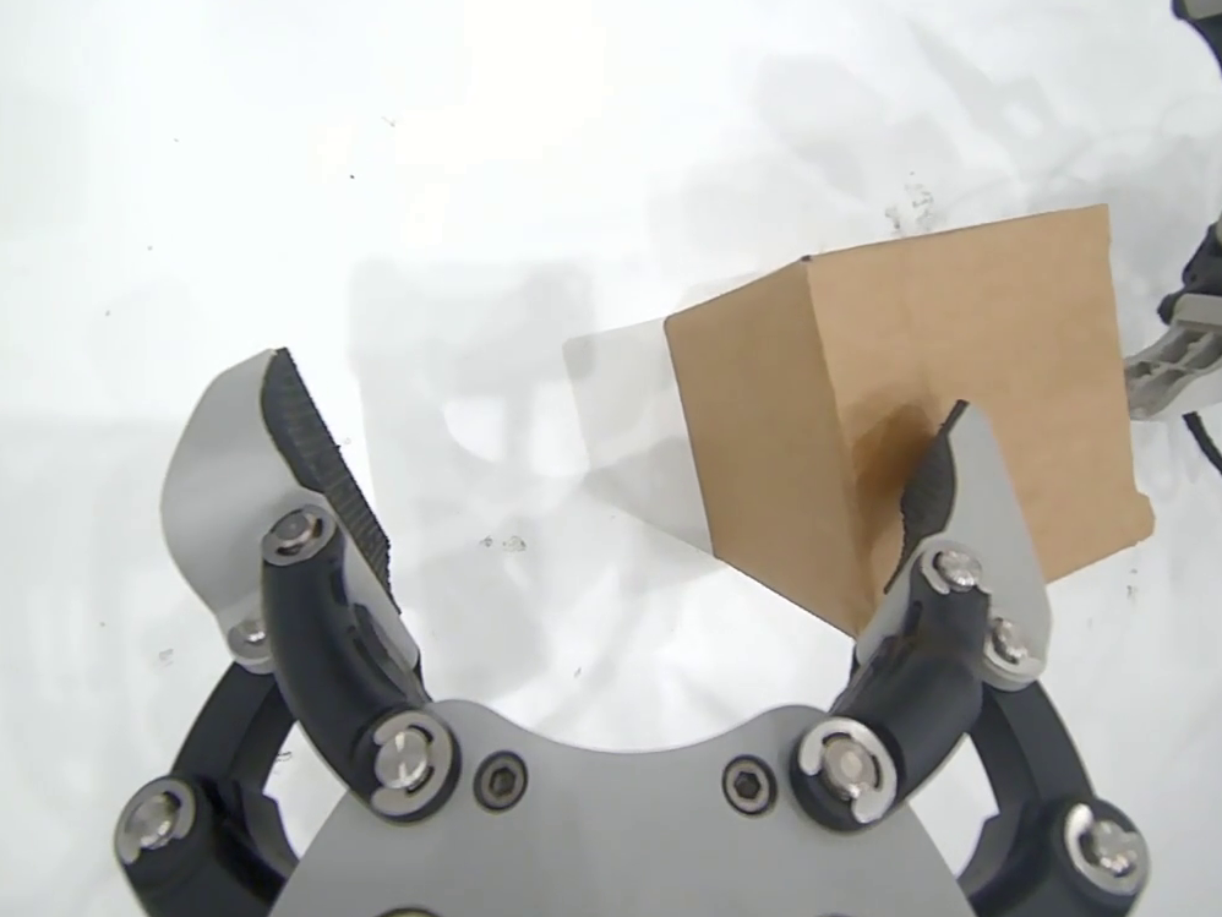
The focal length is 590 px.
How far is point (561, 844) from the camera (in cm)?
5.4
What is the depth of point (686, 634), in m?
0.190
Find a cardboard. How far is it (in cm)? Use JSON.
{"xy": [822, 375], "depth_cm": 11.7}
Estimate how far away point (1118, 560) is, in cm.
24.4
